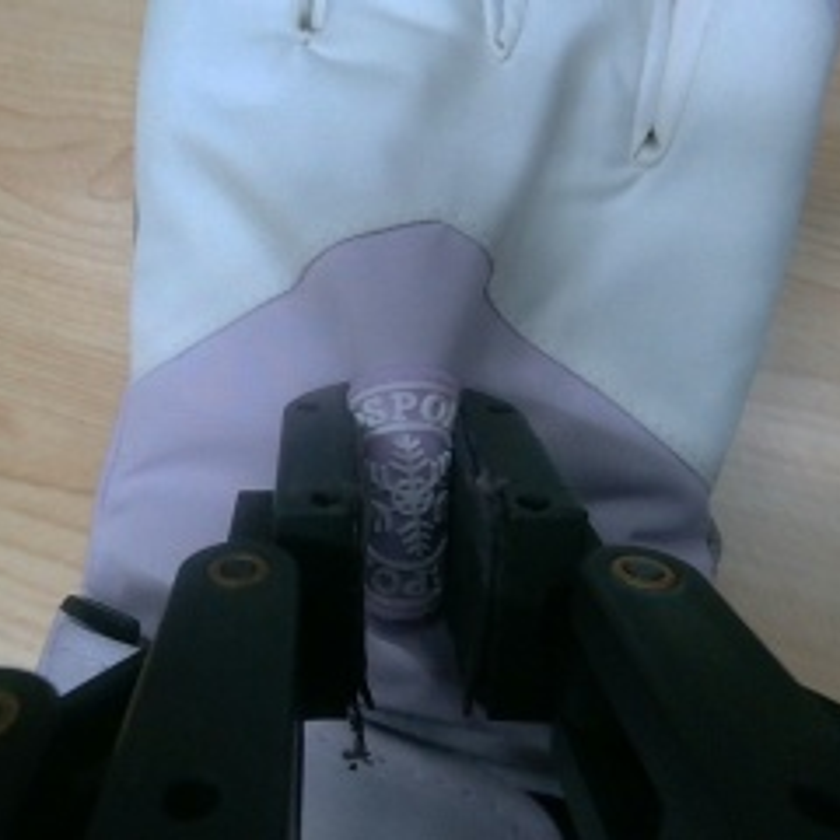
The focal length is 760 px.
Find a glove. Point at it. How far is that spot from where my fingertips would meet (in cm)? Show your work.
Where the fingertips would meet: at (380, 477), depth ≈ 11.2 cm
Glove: at (467, 187), depth ≈ 11.4 cm
Forward = object depth - fingertip depth = 11.4 - 11.2 = 0.2 cm
Right of the fingertips ≈ 1.3 cm
Down from the fingertips ≈ -4.3 cm
Total distance = √(forward² + right² + down²) = √(0.2² + 1.3² + (-4.3)²) = 4.5 cm
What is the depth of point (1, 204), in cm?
17.0
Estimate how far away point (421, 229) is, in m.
0.112
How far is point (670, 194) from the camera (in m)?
0.119
